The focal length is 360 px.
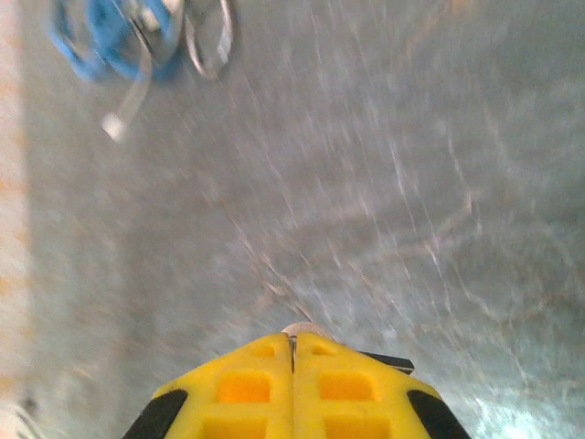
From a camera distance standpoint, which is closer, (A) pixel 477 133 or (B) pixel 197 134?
(A) pixel 477 133

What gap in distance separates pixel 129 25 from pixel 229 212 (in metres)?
0.142

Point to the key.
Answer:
(300,327)

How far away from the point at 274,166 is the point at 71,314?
0.325 m

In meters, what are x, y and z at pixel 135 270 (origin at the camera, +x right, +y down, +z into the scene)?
(-0.126, 0.042, 0.279)

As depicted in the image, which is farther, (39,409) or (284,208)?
(39,409)

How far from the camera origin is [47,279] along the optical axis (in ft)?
1.388

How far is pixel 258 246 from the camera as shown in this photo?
190mm

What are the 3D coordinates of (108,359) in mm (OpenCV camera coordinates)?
(-169, 129, 319)

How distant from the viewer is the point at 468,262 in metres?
0.123

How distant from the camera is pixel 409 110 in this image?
0.442 feet

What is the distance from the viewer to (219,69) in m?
0.203

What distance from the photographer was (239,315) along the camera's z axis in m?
0.202

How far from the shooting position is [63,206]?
0.380m

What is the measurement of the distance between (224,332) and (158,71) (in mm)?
170

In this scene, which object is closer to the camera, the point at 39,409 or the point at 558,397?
the point at 558,397

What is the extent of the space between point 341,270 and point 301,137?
0.064m

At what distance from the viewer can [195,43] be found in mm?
216
